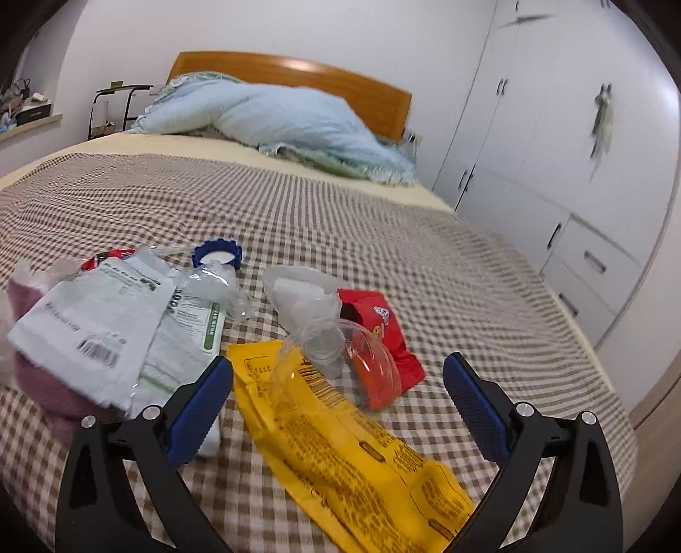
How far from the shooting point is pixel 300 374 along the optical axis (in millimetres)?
165

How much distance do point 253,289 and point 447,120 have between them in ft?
6.821

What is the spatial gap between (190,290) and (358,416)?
0.162 m

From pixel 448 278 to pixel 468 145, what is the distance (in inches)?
65.27

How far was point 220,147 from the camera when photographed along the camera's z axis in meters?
0.830

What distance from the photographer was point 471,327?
0.291 meters

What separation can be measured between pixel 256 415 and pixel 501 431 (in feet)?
0.400

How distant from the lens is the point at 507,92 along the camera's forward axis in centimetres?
106.3

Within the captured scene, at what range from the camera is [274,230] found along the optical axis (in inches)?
13.64

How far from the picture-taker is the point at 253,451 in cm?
12.2

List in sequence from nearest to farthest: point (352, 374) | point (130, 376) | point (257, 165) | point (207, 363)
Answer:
point (130, 376) < point (207, 363) < point (352, 374) < point (257, 165)

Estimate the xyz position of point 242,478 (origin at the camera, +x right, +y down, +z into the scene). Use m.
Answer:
(-0.052, 0.106, 0.106)

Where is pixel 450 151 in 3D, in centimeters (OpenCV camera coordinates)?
(86.6, -101.1, 172.1)

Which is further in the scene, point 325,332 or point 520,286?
point 520,286

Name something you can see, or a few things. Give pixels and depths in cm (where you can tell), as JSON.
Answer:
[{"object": "white printed wrappers", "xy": [98, 323]}, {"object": "brown checked blanket", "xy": [383, 221], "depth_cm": 52.4}, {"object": "red snack bag", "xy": [383, 336], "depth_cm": 20.3}, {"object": "clear plastic cup", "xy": [362, 357]}, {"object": "yellow wrapper", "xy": [341, 443], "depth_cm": 12.4}]

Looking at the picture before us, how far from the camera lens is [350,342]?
0.193 meters

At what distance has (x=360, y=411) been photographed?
0.152 m

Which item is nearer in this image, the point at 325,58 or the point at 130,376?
the point at 130,376
